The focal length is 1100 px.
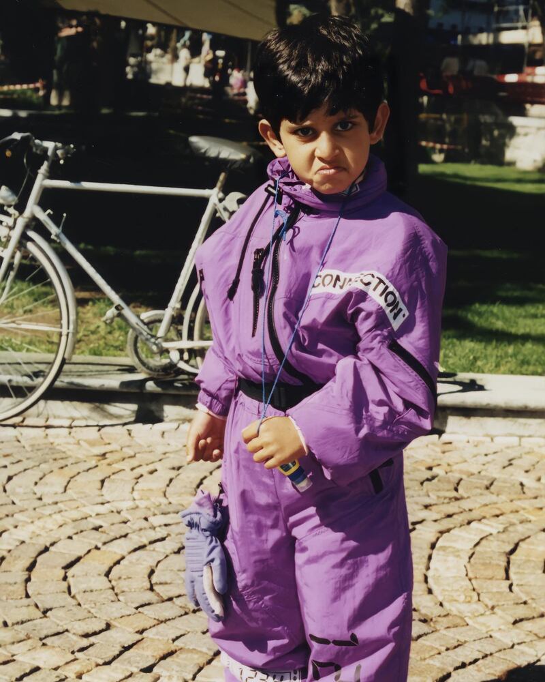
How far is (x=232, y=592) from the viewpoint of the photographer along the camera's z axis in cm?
252

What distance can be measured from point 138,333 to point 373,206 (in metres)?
3.86

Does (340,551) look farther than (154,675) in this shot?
No

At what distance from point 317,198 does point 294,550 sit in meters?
0.78

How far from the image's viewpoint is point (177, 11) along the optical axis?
9062 millimetres

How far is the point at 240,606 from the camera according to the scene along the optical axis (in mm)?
2523

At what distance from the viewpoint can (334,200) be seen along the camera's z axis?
2369 millimetres

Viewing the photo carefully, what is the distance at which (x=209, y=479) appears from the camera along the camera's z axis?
5207 millimetres

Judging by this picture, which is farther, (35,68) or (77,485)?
(35,68)

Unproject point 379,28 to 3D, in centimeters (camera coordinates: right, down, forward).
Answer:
(104, -304, 1073)

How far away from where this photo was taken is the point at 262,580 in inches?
97.9

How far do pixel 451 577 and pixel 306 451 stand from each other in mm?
2135

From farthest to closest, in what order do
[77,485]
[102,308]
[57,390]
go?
[102,308]
[57,390]
[77,485]

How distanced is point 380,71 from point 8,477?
3379 mm

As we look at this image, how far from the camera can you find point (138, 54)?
10594 millimetres

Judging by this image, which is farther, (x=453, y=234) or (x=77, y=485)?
(x=453, y=234)

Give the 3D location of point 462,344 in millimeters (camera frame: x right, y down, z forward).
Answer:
(1280, 25, 7449)

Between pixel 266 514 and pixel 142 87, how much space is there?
903cm

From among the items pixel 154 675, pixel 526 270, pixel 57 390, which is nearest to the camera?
pixel 154 675

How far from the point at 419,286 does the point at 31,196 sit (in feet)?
13.0

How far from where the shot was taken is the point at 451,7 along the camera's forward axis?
11.5 meters

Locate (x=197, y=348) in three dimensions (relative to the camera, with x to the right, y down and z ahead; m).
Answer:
(-0.42, 0.04, 6.15)

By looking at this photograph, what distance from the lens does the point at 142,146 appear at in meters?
11.2
